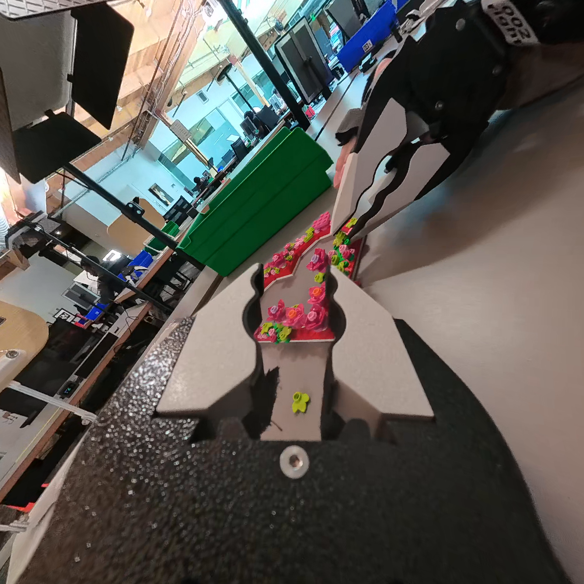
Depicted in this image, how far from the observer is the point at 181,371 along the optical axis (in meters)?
0.073

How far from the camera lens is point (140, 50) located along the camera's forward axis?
475.4 centimetres

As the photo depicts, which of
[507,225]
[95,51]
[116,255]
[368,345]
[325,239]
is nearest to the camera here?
[368,345]

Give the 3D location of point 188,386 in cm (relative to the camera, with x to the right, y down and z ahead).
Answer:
(-2.9, 2.6, 6.8)

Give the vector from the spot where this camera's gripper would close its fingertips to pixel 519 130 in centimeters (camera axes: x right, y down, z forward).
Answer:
(19.1, -12.0, 5.4)

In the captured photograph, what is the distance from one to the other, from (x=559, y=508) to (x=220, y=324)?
133mm

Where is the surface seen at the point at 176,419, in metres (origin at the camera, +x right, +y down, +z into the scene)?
(-0.029, 0.032, 0.061)

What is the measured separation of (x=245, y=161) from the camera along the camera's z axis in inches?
107.61

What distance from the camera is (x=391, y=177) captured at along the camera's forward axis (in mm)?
220

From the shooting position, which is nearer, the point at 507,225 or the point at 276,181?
the point at 507,225

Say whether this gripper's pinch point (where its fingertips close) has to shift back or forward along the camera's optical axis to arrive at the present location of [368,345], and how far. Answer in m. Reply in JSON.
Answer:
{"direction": "back", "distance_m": 0.070}

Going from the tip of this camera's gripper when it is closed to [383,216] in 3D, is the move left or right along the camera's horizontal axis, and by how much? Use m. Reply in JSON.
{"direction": "right", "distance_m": 0.076}

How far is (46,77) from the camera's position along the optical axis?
1.397 ft

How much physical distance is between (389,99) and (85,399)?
182.3 centimetres

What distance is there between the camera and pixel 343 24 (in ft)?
6.300

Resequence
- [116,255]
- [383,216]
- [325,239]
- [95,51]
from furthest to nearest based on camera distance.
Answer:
[116,255] → [95,51] → [325,239] → [383,216]

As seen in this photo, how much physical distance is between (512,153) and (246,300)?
0.244 metres

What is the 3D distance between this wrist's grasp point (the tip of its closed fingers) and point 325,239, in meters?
0.171

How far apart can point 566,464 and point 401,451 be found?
0.291 feet

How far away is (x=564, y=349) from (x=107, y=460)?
0.168 m

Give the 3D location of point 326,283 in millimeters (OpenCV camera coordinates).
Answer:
(18, -4, 124)

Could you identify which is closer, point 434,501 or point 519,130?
point 434,501

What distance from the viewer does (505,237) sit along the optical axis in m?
0.156

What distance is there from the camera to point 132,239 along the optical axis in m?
1.659

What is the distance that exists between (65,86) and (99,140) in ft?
0.300

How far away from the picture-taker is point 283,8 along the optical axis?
4.713 meters

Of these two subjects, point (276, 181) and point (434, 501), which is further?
point (276, 181)
